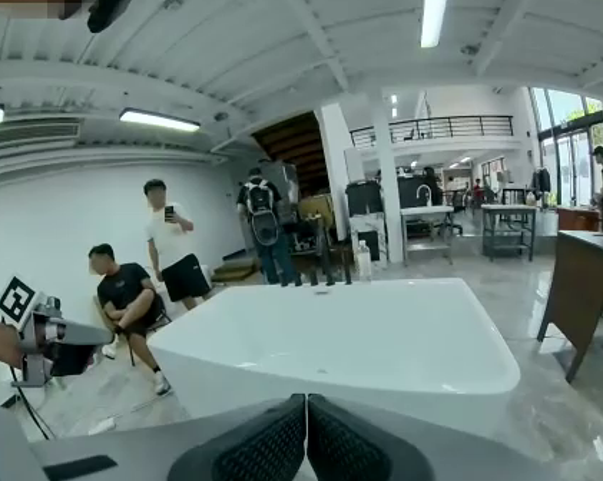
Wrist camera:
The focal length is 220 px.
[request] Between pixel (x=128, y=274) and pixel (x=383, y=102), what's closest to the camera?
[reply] Pixel (x=128, y=274).
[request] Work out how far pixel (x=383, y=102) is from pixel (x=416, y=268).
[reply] About 2.37 m.
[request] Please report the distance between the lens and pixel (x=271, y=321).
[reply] About 1.24 m.
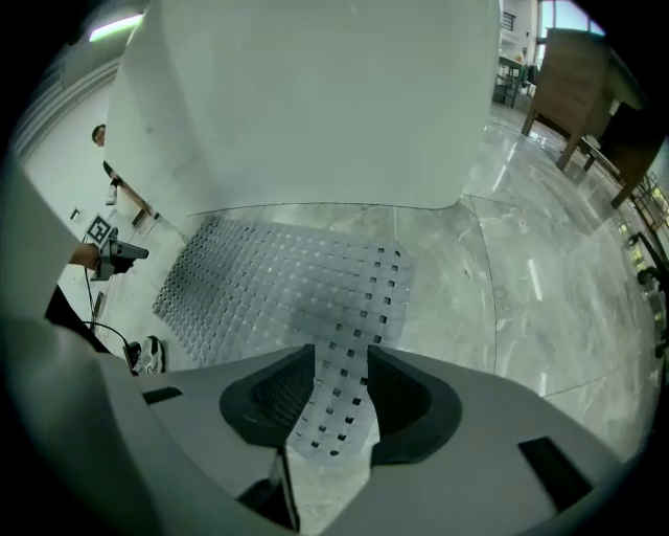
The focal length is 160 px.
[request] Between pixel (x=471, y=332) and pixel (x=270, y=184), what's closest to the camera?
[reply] Pixel (x=471, y=332).
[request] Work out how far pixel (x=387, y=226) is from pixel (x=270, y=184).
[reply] About 0.31 m.
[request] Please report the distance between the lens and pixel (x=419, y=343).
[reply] About 0.20 m.
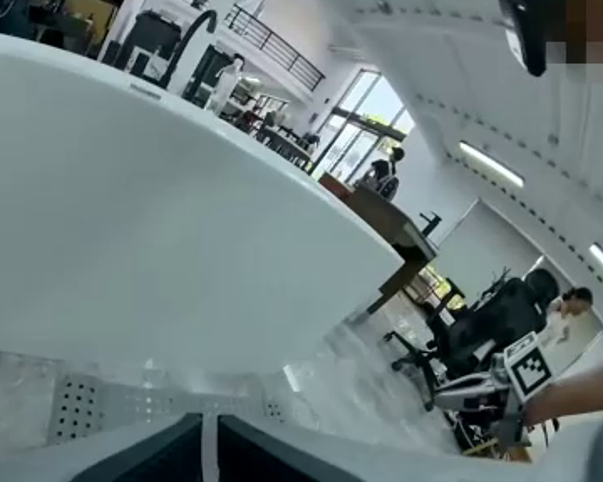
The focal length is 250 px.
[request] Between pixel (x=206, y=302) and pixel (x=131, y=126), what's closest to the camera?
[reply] Pixel (x=131, y=126).
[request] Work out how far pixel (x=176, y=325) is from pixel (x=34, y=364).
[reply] About 0.37 m.
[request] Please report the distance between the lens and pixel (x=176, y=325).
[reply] About 0.48 m.
